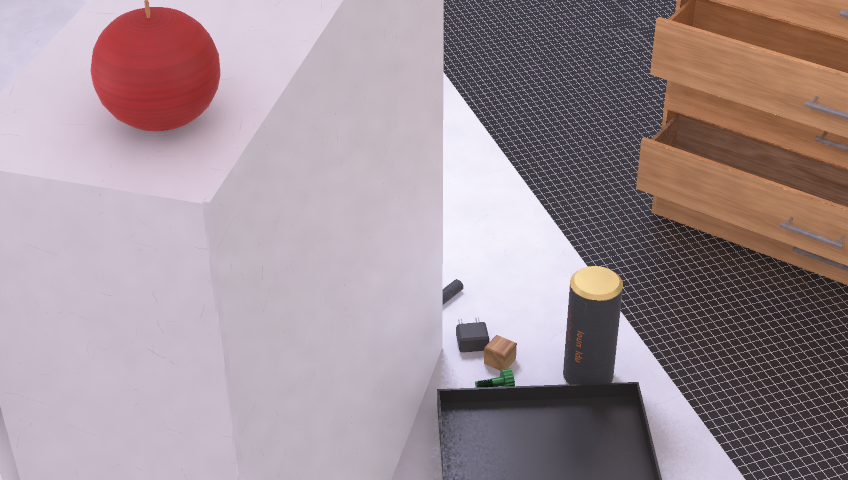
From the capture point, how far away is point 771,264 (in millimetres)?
3088

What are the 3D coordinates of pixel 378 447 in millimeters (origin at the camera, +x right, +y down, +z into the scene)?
(-42, 192, 1282)

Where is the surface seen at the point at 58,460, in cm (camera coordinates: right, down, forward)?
(-24.9, 15.0, 94.5)

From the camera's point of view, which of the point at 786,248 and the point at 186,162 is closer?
the point at 186,162

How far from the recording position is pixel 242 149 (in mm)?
811

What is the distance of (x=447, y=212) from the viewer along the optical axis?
5.596ft

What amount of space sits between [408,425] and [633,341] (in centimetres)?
28.2

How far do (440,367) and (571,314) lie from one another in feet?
0.548

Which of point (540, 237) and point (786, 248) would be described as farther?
point (786, 248)

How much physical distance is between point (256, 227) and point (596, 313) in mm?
602

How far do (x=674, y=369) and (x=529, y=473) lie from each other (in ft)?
4.973

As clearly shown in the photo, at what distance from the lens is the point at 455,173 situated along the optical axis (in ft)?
5.811

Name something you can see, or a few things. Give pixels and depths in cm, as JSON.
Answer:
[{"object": "can", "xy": [592, 325], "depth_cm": 139.3}, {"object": "bolt", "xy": [498, 381], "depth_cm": 144.7}]

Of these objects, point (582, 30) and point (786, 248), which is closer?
point (786, 248)

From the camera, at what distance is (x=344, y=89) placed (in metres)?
0.991

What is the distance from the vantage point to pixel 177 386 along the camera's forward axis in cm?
86.7

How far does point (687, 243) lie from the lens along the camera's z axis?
314.9cm

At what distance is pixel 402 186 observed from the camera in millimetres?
1211
